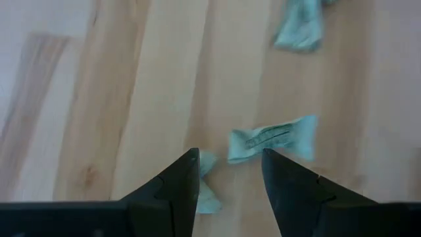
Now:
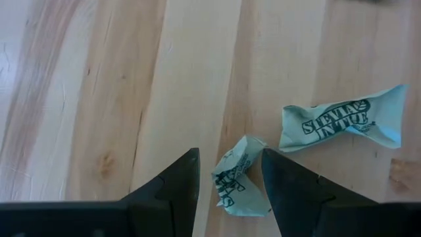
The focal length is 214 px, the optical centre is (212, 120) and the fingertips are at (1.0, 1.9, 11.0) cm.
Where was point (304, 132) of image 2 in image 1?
[247, 148]
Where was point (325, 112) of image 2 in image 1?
[261, 133]
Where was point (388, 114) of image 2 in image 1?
[303, 135]
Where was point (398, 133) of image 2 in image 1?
[311, 149]
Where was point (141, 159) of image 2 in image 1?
[119, 172]
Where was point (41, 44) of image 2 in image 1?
[33, 75]
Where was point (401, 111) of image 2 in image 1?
[312, 134]
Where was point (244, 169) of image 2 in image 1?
[201, 176]
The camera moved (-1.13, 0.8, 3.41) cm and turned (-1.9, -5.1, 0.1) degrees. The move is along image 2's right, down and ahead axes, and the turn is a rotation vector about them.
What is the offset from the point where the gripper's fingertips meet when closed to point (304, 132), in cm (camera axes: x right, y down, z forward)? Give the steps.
Same point in image 1: (247, 148)
Lens distortion: small
Without the rotation = (247, 148) rotated by (1.9, 5.1, -0.1) degrees = (267, 141)
Parallax in x = 267 - 304 = -37 px
Pixels from centre = 267 - 212 = 55 px
Depth = (focal length * move right - pixels from centre * move ahead) / parallax = (214 * (-1.13) - 55 * 3.41) / (-37) = (-241.82 - 187.55) / (-37) = -429.37 / (-37) = 11.6 cm
Right of the camera = (x - centre x) * depth / focal length = (304 - 212) * 11.6 / 214 = 5.0 cm
Down from the camera = (y - centre y) * depth / focal length = (132 - 120) * 11.6 / 214 = 0.7 cm
From the fingertips = (right, down, depth) - fingertips = (5.0, 0.7, 11.6) - (1.0, 1.9, 11.0) = (4.0, -1.2, 0.6) cm
If I closed now, would that point be between the fingertips? maybe
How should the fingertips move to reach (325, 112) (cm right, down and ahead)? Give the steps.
Same point in image 1: (261, 133)
Lens distortion: small
Without the rotation = (261, 133) rotated by (1.9, 5.1, -0.1) degrees = (281, 126)
Parallax in x = 281 - 325 = -44 px
Pixels from centre = 281 - 212 = 69 px
Depth = (focal length * move right - pixels from centre * move ahead) / parallax = (214 * (-1.13) - 69 * 3.41) / (-44) = (-241.82 - 235.29) / (-44) = -477.11 / (-44) = 10.8 cm
Right of the camera = (x - centre x) * depth / focal length = (325 - 212) * 10.8 / 214 = 5.7 cm
Down from the camera = (y - centre y) * depth / focal length = (112 - 120) * 10.8 / 214 = -0.4 cm
From the fingertips = (right, down, depth) - fingertips = (5.7, -0.4, 10.8) - (1.0, 1.9, 11.0) = (4.7, -2.3, -0.2) cm
If I closed now, would that point be between the fingertips? no
